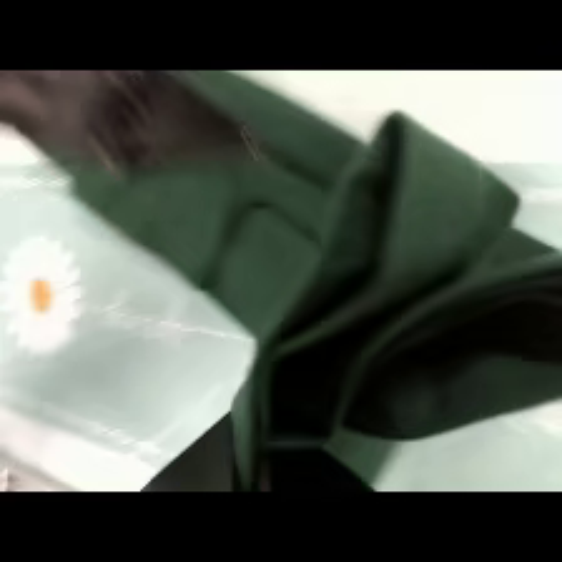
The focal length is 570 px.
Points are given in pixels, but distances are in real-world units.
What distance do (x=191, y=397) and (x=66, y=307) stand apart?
0.568 feet

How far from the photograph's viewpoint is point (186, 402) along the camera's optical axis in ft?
1.591

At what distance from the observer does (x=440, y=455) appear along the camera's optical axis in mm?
365

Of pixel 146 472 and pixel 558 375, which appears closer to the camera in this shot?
pixel 558 375

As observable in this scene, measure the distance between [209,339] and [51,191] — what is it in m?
0.235

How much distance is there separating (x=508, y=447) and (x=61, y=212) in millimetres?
436

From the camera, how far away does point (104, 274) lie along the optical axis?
533 millimetres

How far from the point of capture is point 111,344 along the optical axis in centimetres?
53.4

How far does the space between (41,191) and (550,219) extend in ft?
1.486

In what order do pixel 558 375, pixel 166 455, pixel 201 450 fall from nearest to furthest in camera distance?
pixel 201 450, pixel 558 375, pixel 166 455

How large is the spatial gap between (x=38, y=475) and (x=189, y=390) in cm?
22.9

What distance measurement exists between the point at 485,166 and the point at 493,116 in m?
0.029

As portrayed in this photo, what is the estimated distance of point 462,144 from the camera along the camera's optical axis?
0.349 meters

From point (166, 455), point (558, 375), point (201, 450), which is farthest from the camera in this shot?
point (166, 455)

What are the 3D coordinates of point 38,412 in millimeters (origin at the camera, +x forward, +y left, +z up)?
(597, 213, -104)

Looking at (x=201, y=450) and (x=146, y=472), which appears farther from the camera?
(x=146, y=472)

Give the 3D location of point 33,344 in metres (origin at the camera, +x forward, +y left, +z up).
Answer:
(0.597, 0.218, -0.034)

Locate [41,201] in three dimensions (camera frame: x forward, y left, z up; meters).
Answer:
(0.572, 0.201, 0.110)

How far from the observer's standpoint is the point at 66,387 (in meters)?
0.573

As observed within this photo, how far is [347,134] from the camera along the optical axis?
1.258ft

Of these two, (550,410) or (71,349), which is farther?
(71,349)

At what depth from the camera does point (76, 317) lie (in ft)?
1.832

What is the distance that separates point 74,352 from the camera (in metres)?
0.564
